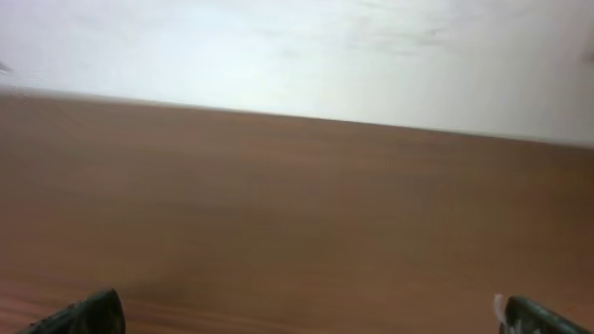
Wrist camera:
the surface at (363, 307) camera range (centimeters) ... 30.2
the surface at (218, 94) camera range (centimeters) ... 62.7
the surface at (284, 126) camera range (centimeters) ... 59.0
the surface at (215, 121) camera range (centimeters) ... 59.3
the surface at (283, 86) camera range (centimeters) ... 60.6
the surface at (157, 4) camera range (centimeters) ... 57.1
